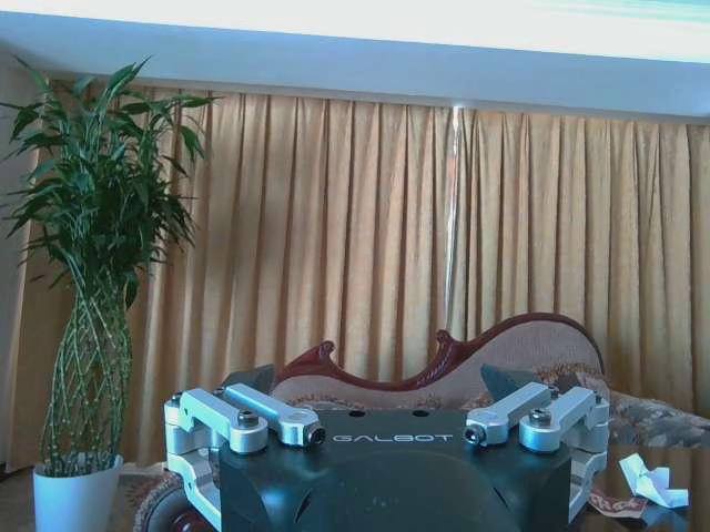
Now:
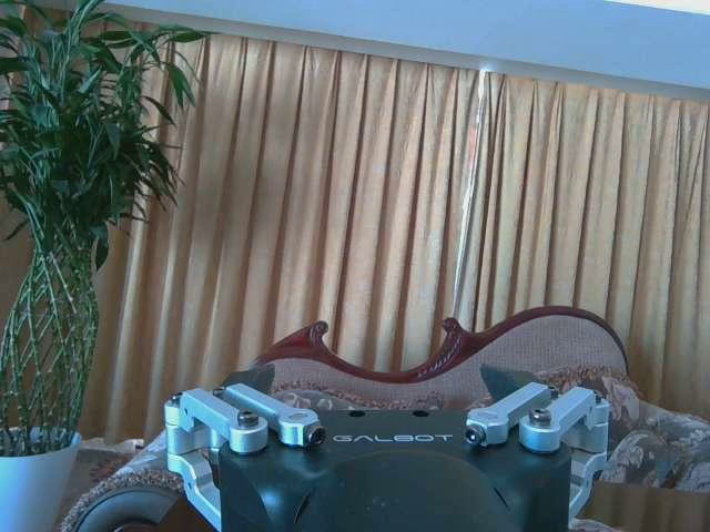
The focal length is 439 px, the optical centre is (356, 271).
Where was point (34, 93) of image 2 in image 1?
[73, 163]
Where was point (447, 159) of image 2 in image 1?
[430, 187]
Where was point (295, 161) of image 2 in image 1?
[294, 199]
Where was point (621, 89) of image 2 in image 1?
[580, 115]
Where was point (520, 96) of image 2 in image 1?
[491, 128]
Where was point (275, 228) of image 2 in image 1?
[280, 260]
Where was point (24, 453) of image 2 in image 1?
[77, 474]
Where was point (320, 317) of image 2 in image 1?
[326, 337]
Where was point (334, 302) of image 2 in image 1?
[338, 323]
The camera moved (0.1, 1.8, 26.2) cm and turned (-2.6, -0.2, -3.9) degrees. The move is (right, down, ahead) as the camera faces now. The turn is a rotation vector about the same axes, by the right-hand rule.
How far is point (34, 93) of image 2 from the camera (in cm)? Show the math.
Same point in image 1: (73, 163)
Lens distortion: small
With the camera's turn undone = (73, 163) rotated by (2.6, 0.2, 3.9) degrees = (80, 123)
Parallax in x = 80 − 34 = 46 px
Pixels from centre = 80 − 356 = -276 px
Depth = (focal length × move right − pixels from centre × move ahead) / parallax = (439 × 0.1 − (-276) × 26.2) / 46 = (43.9 − (-7231.2)) / 46 = 7275.1 / 46 = 158.2 cm
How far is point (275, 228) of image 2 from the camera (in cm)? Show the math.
Same point in image 1: (280, 260)
Lens distortion: small
With the camera's turn undone = (280, 260) rotated by (2.6, 0.2, 3.9) degrees = (283, 235)
Parallax in x = 283 − 275 = 8 px, too small to triangulate
Depth ≈ 241.0 cm
